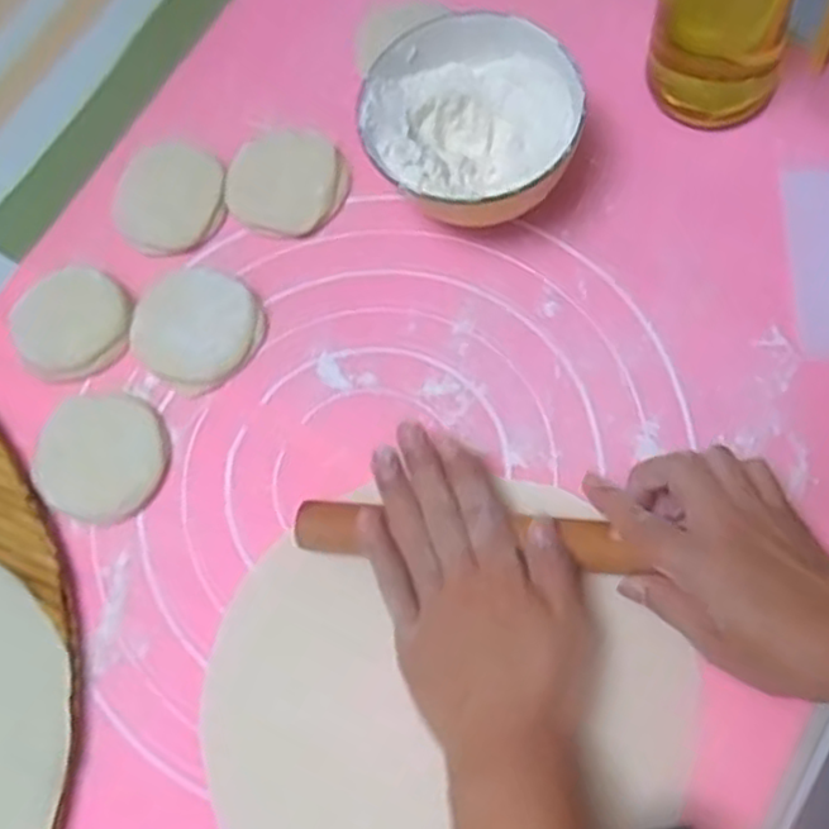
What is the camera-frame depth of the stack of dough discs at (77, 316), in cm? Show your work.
Opposite edges: (8, 321), (130, 321)
Actual span across the line of sight ≈ 6.9 cm
Span in pixels = 130 - 8 = 122 px
Focal length ≈ 850 px
Depth = focal length · actual span / span in pixels = 850 · 6.9 / 122 = 48.1 cm
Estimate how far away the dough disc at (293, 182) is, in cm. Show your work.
Opposite edges: (224, 184), (348, 184)
Actual span across the line of sight ≈ 7.3 cm
Span in pixels = 348 - 224 = 124 px
Depth = focal length · actual span / span in pixels = 850 · 7.3 / 124 = 50.0 cm
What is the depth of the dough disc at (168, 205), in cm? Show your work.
Opposite edges: (168, 140), (168, 256)
Actual span across the line of sight ≈ 6.8 cm
Span in pixels = 256 - 140 = 116 px
Depth = focal length · actual span / span in pixels = 850 · 6.8 / 116 = 49.8 cm
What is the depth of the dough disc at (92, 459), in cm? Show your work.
Opposite edges: (31, 459), (169, 459)
Actual span across the line of sight ≈ 7.5 cm
Span in pixels = 169 - 31 = 138 px
Depth = focal length · actual span / span in pixels = 850 · 7.5 / 138 = 46.2 cm
